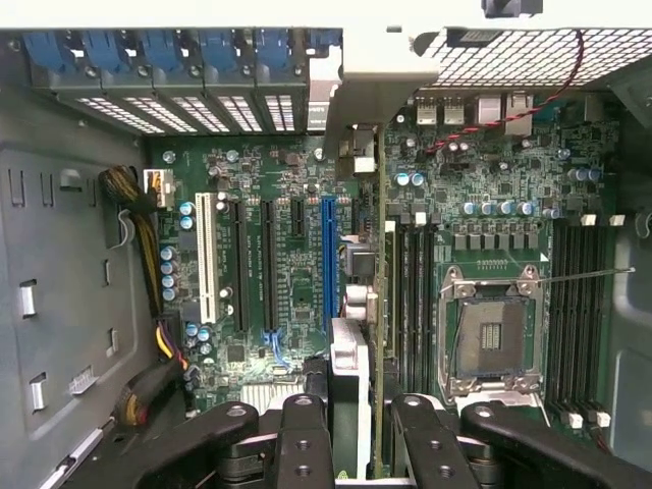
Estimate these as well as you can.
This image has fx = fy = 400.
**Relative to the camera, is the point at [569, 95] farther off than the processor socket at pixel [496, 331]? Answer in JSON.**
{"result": false}

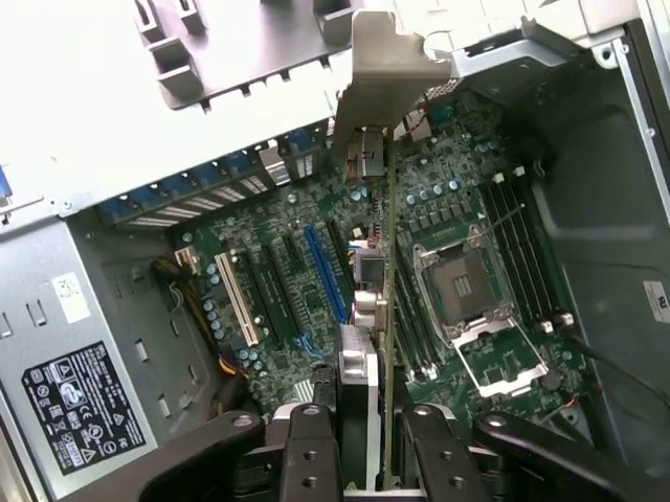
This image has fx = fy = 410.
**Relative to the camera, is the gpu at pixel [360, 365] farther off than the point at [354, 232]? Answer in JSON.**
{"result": false}

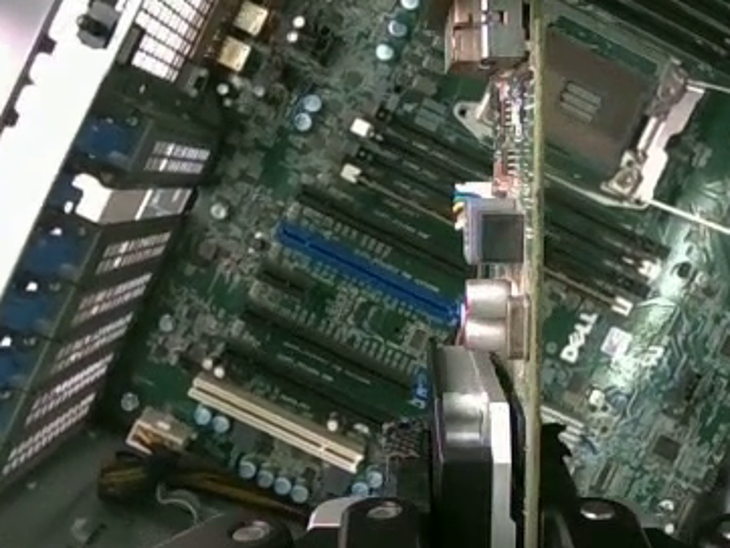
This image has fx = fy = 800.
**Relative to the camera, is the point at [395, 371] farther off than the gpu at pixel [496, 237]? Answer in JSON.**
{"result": true}

